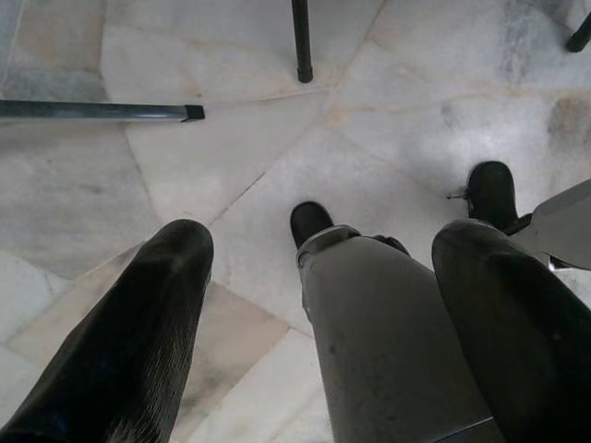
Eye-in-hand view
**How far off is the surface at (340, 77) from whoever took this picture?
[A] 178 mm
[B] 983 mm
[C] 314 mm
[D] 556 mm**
D

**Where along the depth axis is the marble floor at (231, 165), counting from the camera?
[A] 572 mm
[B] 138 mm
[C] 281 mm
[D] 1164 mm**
A

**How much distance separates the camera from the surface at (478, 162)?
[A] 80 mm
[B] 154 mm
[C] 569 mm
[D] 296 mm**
C

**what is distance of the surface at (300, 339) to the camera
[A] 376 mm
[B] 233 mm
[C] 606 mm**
C

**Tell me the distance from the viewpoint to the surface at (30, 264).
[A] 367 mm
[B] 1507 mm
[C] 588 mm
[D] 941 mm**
C

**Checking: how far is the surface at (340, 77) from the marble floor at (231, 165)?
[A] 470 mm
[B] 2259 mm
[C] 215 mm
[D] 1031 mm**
C

